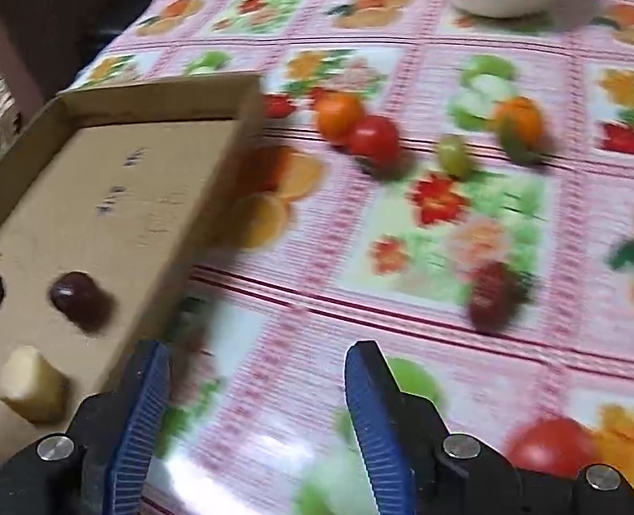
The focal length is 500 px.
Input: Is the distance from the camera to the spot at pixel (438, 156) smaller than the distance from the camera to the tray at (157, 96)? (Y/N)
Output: Y
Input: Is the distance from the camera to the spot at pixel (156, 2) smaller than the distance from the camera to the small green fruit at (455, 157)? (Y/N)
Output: N
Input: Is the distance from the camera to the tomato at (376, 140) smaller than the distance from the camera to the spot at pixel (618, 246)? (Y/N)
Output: N
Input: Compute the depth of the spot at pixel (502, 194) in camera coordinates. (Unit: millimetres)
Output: about 257 millimetres
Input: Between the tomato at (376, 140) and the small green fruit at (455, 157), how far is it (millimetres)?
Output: about 45 millimetres
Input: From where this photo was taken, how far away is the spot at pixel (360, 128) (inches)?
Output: about 10.8 inches
